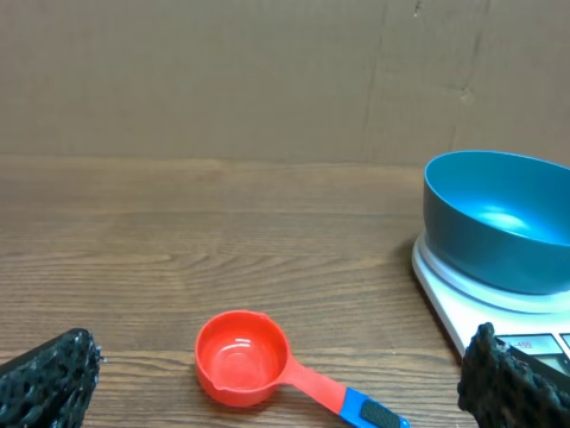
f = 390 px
**Question:** Along the line the hand is pointing, how far ahead of the fingertips does the white scale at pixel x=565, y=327 lie? Tell me briefly.
**Answer:** 16 centimeters more.

**Question:** By how much, and which way, is the scoop at pixel x=246, y=363 off to the side of the gripper? Tell me briefly.
**Answer:** For the scoop at pixel x=246, y=363: 3 centimeters to the left.

**Question:** The scoop at pixel x=246, y=363 is how far from the camera? Tell me briefly.
**Answer:** I'd estimate 28 centimeters.

**Question:** Which direction, left or right, aligns the end effector with the white scale? Tell me briefly.
**Answer:** right

**Question:** Determine the left-right offset of the bowl at pixel x=531, y=226 from the fingertips. Tell me briefly.
**Answer:** Best guess: 25 centimeters to the right.

